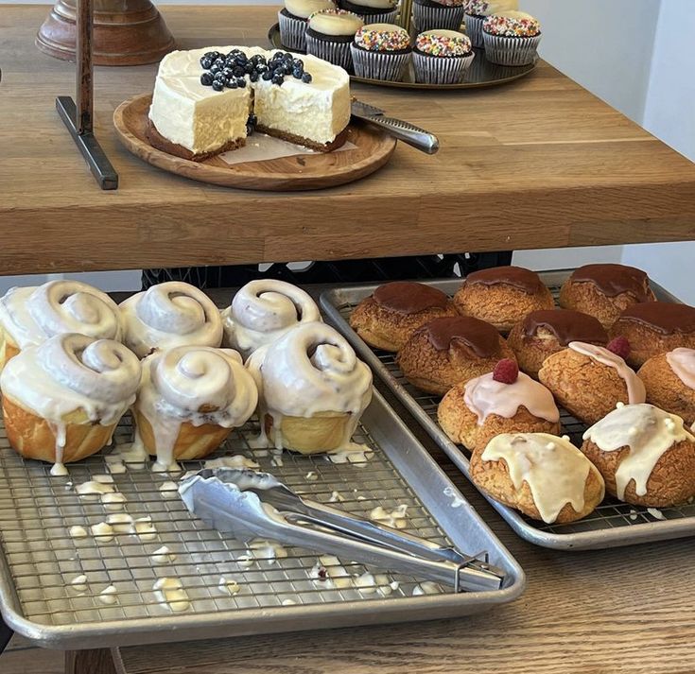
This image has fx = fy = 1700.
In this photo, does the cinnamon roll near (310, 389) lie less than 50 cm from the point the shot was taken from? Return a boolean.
false
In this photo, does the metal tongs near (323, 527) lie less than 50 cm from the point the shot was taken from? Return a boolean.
false
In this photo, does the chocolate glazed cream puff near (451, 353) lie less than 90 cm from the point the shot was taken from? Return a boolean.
false
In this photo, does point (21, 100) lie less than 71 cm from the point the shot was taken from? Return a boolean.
false
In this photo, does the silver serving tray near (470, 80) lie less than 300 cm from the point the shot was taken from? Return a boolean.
true
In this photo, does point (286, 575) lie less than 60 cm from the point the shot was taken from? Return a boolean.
false
